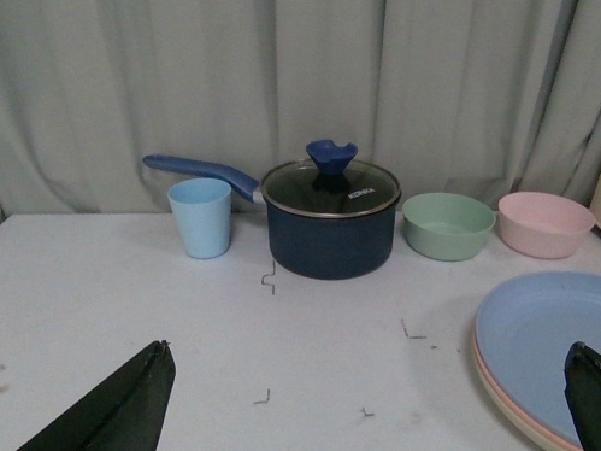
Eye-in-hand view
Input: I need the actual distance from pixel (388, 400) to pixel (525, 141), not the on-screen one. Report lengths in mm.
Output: 418 mm
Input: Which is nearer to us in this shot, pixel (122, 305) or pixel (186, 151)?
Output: pixel (122, 305)
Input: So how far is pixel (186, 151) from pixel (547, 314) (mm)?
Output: 480 mm
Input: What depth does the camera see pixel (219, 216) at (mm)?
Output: 592 mm
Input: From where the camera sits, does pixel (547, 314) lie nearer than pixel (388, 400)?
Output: no
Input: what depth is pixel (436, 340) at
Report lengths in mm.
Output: 476 mm
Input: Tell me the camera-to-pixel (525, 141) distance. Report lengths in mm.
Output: 640 mm
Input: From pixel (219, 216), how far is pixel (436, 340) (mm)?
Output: 291 mm
